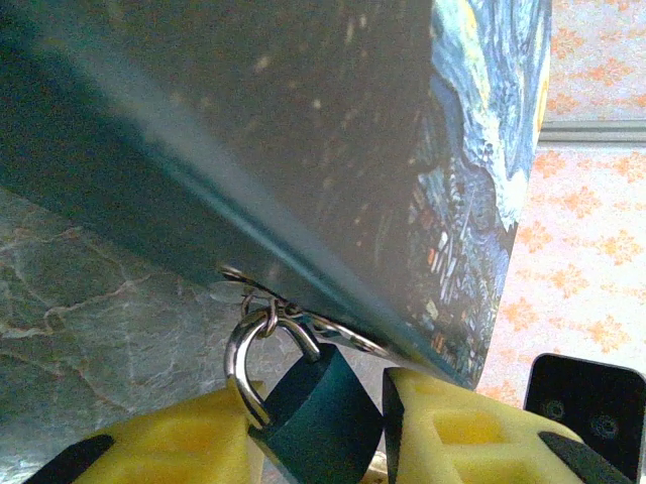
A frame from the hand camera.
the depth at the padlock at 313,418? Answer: 0.076 m
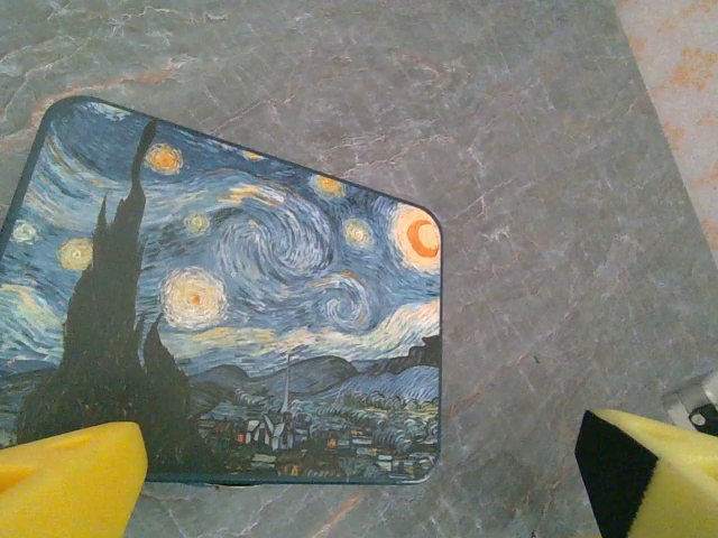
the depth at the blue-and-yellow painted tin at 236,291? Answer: 0.167 m
